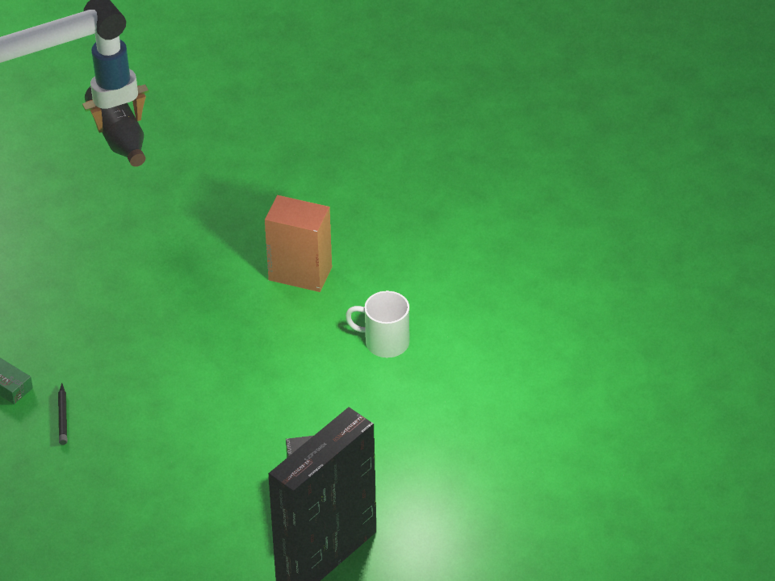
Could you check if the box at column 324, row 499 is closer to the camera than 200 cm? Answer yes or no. No.
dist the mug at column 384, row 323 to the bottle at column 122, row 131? 60 cm or so.
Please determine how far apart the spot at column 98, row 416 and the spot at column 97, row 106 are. Straight line: 57 cm.
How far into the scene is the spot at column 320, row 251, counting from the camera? It's about 485 cm away.
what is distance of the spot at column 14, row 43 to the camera 462 cm.
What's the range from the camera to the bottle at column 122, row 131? The depth is 486 cm.
